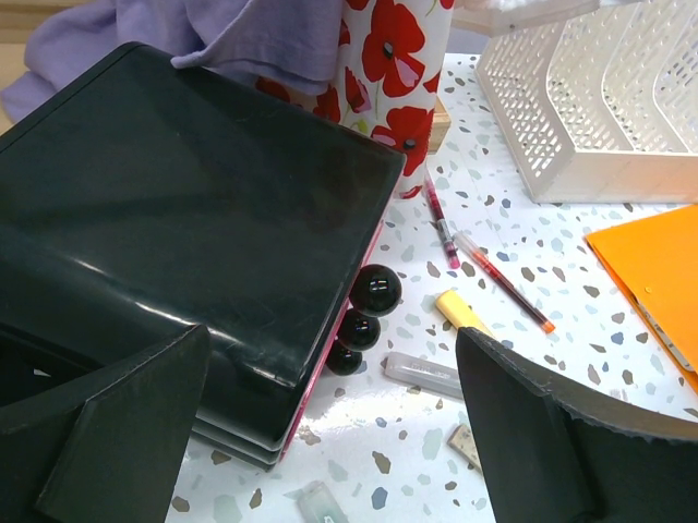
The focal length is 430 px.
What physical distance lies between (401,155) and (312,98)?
149 millimetres

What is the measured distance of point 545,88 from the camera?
50.7 cm

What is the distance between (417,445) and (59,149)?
1.053ft

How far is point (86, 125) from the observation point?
22.1 cm

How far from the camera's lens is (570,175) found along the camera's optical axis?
49.0cm

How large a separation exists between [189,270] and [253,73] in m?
0.190

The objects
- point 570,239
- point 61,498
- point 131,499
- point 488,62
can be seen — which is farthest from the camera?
point 488,62

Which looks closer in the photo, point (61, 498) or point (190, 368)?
point (61, 498)

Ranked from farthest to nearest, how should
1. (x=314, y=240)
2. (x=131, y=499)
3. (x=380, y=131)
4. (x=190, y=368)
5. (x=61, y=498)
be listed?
(x=380, y=131) > (x=314, y=240) > (x=190, y=368) > (x=131, y=499) > (x=61, y=498)

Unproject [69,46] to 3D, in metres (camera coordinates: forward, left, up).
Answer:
(0.408, 0.278, 0.213)

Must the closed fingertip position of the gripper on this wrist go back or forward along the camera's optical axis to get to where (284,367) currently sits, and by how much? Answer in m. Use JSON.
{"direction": "forward", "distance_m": 0.032}

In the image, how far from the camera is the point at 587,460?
67 mm

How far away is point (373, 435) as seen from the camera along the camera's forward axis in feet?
1.148

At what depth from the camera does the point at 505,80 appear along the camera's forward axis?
57.9 centimetres

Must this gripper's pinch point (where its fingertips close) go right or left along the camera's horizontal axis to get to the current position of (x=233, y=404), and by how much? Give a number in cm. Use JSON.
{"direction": "left", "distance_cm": 4.5}

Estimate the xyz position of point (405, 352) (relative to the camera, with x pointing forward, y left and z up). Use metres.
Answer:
(0.393, -0.046, -0.081)

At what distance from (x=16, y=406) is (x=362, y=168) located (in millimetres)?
200

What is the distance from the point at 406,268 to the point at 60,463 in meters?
0.385

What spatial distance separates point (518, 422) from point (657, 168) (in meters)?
0.539

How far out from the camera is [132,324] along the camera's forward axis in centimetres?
18.1

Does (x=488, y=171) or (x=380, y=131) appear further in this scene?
(x=488, y=171)

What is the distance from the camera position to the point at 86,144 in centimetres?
21.6

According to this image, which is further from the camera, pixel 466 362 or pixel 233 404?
pixel 233 404

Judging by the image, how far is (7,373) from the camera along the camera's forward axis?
30.3cm

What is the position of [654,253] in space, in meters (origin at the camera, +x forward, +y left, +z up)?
(0.519, -0.369, 0.015)

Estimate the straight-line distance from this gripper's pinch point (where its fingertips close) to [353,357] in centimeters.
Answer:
19.5

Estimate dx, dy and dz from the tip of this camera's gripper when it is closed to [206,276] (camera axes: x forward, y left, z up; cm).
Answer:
(4.5, 6.0, 1.9)
